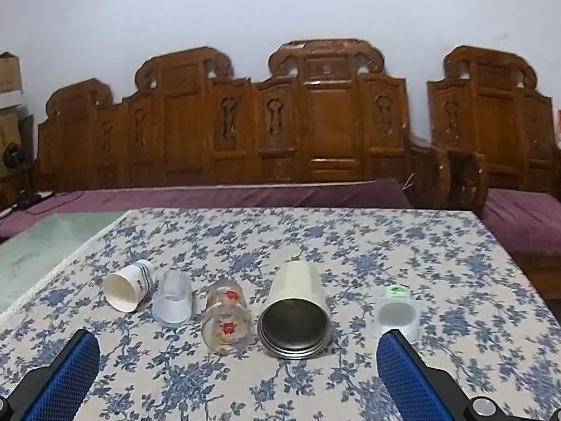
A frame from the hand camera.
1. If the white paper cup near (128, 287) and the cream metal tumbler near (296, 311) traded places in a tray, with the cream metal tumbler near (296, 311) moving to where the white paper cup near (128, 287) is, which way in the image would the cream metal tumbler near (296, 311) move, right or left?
left
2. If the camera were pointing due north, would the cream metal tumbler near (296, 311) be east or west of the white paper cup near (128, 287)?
east
